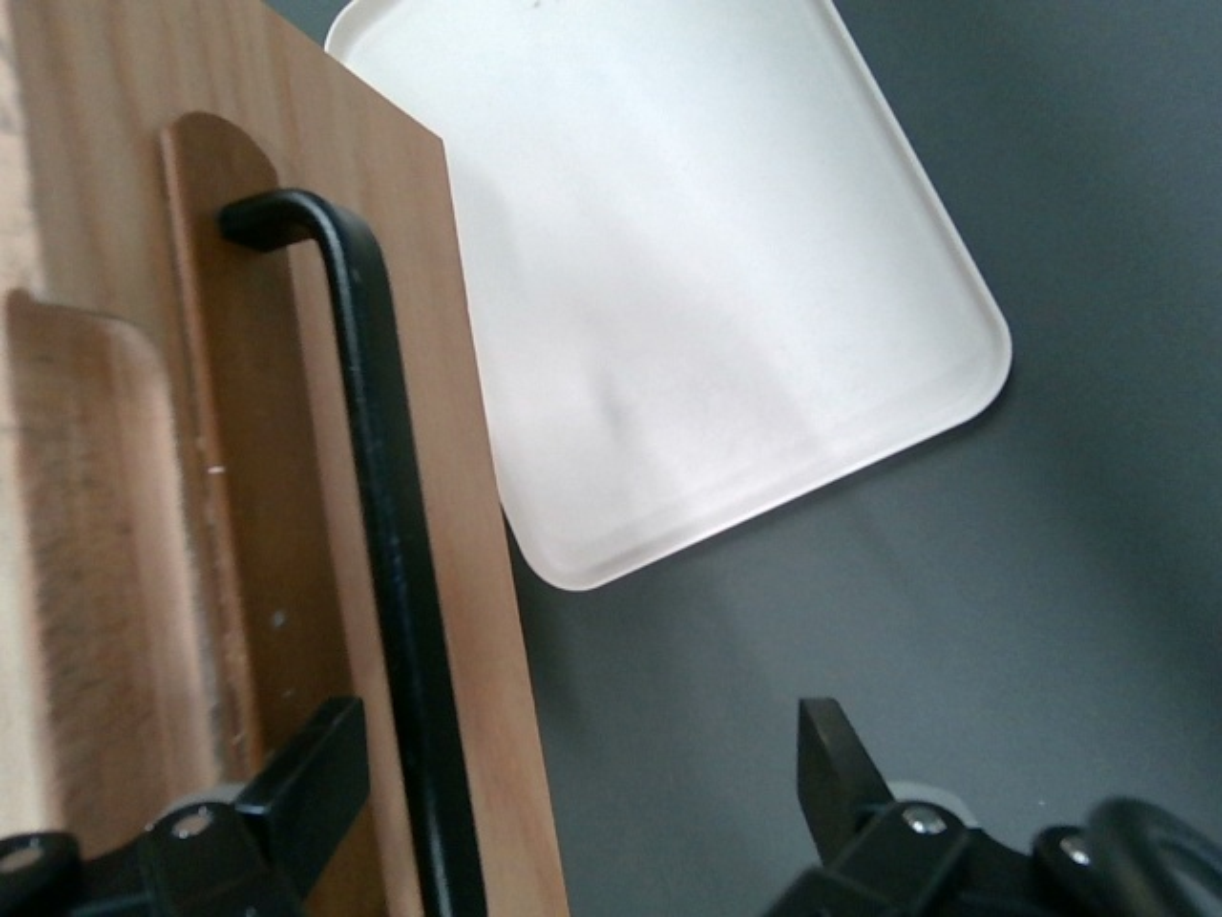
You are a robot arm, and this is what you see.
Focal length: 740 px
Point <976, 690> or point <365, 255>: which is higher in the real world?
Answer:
Point <365, 255> is higher.
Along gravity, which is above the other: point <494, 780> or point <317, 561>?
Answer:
Point <317, 561> is higher.
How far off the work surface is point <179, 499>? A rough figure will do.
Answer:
Its height is 0.28 meters.
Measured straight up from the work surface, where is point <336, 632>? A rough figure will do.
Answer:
Its height is 0.26 meters.
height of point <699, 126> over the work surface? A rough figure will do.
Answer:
Its height is 0.00 meters.
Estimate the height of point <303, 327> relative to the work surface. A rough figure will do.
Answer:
It's 0.25 meters up.
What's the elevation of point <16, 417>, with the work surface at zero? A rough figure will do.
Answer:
It's 0.30 meters up.
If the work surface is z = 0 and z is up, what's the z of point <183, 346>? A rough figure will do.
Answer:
Its height is 0.28 meters.
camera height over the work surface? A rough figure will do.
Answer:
It's 0.38 meters up.
